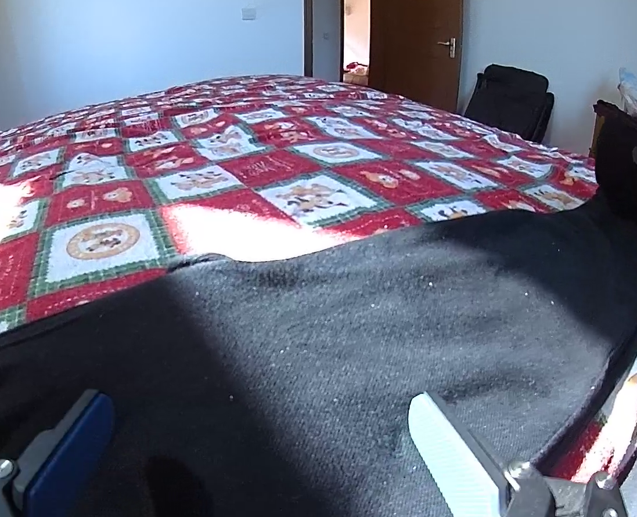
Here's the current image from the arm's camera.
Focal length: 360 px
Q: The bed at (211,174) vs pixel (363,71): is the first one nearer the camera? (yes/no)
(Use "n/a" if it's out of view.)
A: Yes
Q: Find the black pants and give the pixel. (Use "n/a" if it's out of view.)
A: (328,349)
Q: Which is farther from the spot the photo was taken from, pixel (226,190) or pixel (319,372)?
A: pixel (226,190)
